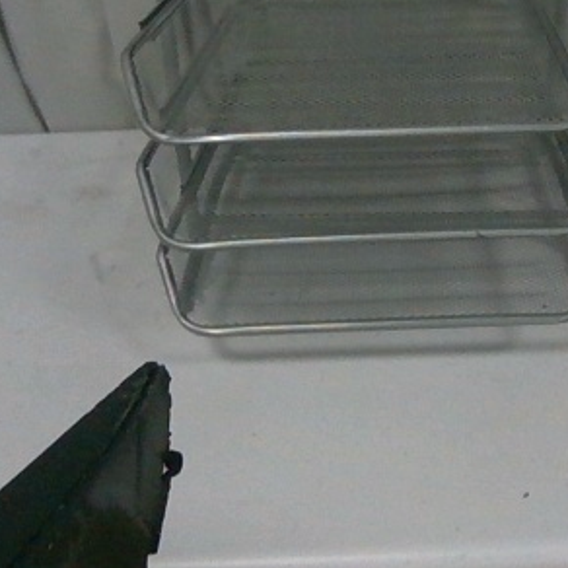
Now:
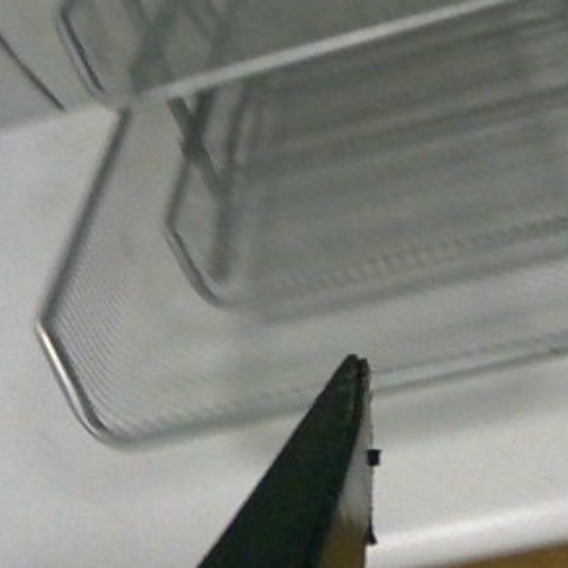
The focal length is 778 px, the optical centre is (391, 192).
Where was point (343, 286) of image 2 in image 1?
[296, 338]
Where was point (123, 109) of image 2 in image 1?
[153, 143]
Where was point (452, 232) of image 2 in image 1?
[399, 311]
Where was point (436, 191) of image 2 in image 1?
[390, 274]
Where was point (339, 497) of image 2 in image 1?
on the gripper
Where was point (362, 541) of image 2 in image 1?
on the gripper
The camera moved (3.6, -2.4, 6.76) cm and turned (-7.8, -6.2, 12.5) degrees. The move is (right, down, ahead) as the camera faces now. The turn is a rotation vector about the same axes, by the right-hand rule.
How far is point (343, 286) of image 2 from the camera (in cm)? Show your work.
Same point in image 1: (296, 338)
Lens distortion: small
Without the rotation = (296, 338) rotated by (7.8, 6.2, -12.5) degrees = (403, 238)
Shift in x = 403 - 343 = 60 px
Pixels from centre = 403 - 391 = 12 px
Depth = (focal length · move right - pixels from centre · move ahead) / shift = (778 · 3.6 - 12 · 6.76) / 60 = (2800.8 - 81.12) / 60 = 2719.68 / 60 = 45.3 cm
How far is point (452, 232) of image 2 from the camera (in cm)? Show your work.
Same point in image 1: (399, 311)
Lens distortion: small
Without the rotation = (399, 311) rotated by (7.8, 6.2, -12.5) degrees = (497, 192)
Shift in x = 497 - 452 = 45 px
Pixels from centre = 497 - 391 = 106 px
Depth = (focal length · move right - pixels from centre · move ahead) / shift = (778 · 3.6 - 106 · 6.76) / 45 = (2800.8 - 716.56) / 45 = 2084.24 / 45 = 46.3 cm
